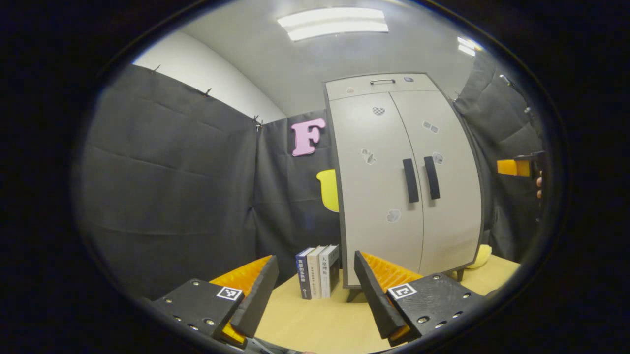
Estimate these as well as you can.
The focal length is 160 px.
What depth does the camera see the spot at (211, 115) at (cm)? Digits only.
89.0
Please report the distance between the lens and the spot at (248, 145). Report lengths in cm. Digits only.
129.8
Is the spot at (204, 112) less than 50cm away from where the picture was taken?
No.
